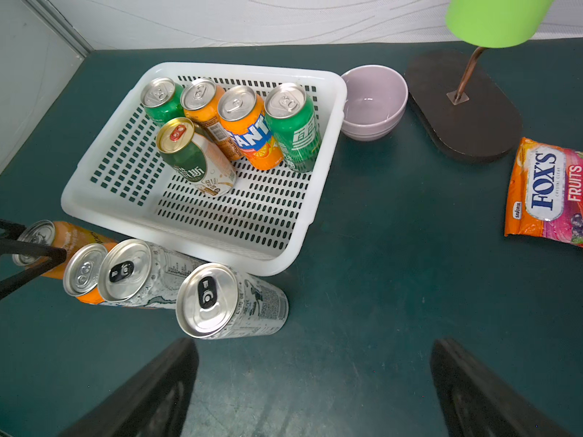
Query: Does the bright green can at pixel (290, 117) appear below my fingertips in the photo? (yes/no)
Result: no
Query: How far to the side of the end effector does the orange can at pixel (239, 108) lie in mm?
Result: left: 92
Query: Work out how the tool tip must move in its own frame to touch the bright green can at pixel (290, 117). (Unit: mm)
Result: left: 24 / up: 53 / forward: 255
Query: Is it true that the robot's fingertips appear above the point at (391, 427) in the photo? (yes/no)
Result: yes
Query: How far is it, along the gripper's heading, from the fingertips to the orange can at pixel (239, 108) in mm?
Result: 282
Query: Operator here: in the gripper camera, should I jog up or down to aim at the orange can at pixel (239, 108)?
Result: up
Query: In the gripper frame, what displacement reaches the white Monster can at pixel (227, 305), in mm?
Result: left: 66 / down: 62 / forward: 82
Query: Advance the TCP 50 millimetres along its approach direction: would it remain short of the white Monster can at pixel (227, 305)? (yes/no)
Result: yes
